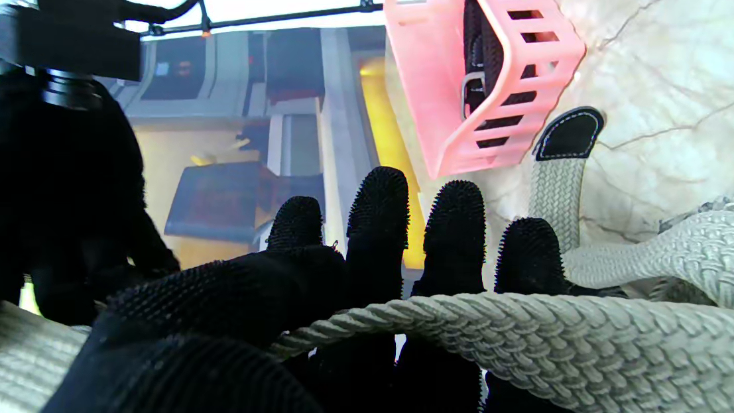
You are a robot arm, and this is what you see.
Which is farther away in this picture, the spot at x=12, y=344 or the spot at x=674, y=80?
spot at x=674, y=80
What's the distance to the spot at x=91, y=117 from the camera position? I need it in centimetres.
16.6
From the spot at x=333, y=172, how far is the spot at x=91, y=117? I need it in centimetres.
51.2
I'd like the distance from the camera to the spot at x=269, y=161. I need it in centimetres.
67.7
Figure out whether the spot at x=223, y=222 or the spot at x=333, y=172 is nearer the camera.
spot at x=223, y=222
